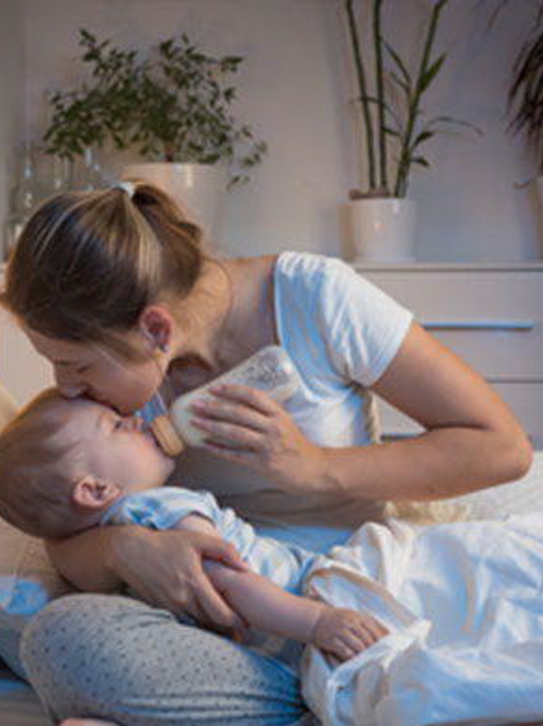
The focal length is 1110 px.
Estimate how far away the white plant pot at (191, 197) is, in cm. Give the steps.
Edges: (124, 169), (215, 245)
True span: about 35.5 cm
Span in pixels = sqrt((215 - 124)^2 + (245 - 169)^2) = 119 px
Distance = focal length * true span / span in pixels = 1110 * 35.5 / 119 = 331.1 cm
